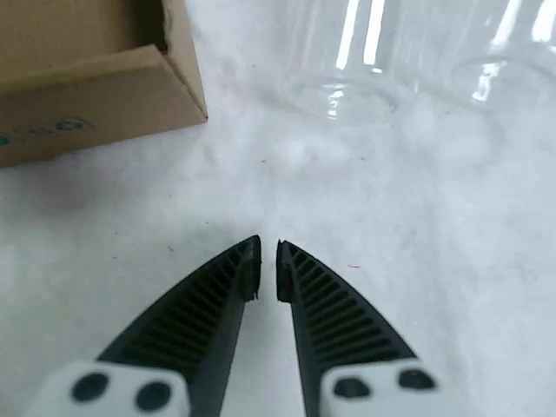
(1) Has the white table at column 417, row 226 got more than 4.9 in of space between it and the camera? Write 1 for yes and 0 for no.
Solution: 1
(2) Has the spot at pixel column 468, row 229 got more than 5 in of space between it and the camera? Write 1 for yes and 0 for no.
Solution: 1
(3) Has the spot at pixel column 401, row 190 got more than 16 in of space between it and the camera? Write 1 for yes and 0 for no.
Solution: 0
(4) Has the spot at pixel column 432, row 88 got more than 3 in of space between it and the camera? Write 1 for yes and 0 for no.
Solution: 1
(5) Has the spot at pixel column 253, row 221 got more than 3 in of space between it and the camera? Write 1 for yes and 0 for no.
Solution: 1
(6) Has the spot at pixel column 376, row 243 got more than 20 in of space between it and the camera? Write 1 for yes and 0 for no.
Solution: 0
